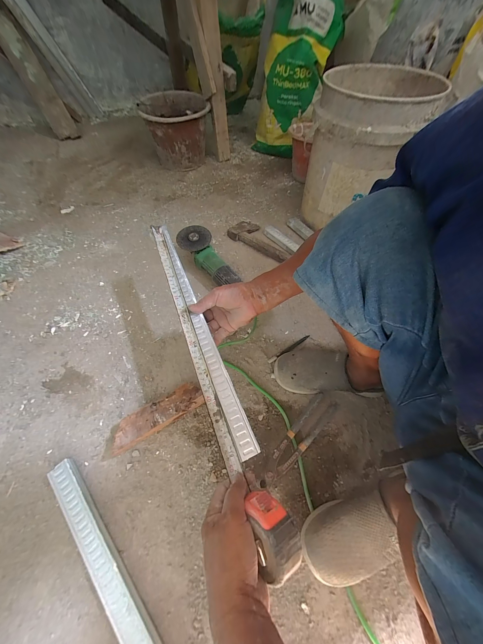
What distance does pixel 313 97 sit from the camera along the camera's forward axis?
908 millimetres

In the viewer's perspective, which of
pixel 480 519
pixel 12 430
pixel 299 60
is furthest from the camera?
pixel 299 60

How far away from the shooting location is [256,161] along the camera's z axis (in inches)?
42.81

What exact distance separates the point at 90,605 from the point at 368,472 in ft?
1.624

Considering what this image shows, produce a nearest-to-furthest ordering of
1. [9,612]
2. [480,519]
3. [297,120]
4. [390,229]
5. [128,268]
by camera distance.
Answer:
[480,519] < [390,229] < [9,612] < [128,268] < [297,120]

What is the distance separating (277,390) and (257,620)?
1.140 ft

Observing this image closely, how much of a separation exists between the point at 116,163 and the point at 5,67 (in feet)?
1.836

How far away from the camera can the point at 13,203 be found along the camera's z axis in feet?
2.657

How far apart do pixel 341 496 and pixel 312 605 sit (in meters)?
0.154

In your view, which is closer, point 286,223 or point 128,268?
point 128,268

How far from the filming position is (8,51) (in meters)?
0.923

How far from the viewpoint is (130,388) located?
0.504 m

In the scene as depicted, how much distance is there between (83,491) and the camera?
391 millimetres

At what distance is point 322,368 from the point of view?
1.623ft

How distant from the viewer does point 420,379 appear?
31.7 centimetres

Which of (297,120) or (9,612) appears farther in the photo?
(297,120)

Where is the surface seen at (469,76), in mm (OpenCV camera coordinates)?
(526, -566, 536)

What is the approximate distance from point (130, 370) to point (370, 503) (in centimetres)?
51.6

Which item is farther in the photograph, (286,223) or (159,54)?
(159,54)

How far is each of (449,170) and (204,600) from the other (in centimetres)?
61.1

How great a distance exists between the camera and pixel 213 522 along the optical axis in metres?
0.265

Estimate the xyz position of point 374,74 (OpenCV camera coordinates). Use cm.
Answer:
(36.5, -68.1, 63.9)

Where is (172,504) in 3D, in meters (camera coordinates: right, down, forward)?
(-0.122, 0.321, 0.408)
